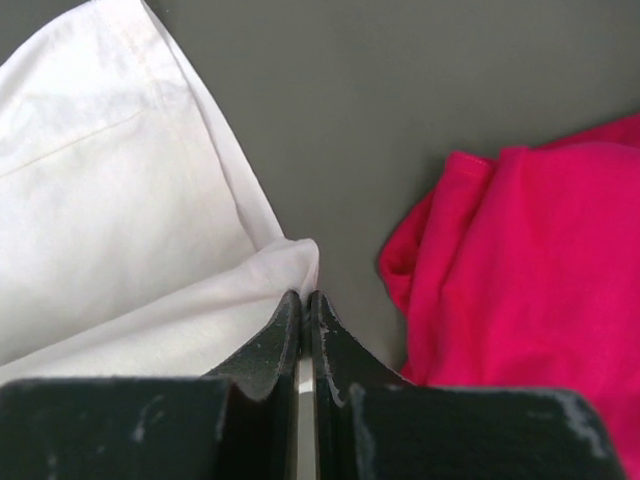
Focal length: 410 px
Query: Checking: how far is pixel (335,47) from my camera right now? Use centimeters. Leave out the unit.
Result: 26.9
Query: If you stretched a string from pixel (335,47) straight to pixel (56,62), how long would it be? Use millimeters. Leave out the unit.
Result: 192
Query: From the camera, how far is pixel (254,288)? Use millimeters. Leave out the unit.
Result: 209
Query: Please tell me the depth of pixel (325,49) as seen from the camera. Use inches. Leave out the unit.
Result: 10.6
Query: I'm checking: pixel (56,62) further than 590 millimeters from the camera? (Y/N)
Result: N
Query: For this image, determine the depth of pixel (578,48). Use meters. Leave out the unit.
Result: 0.260
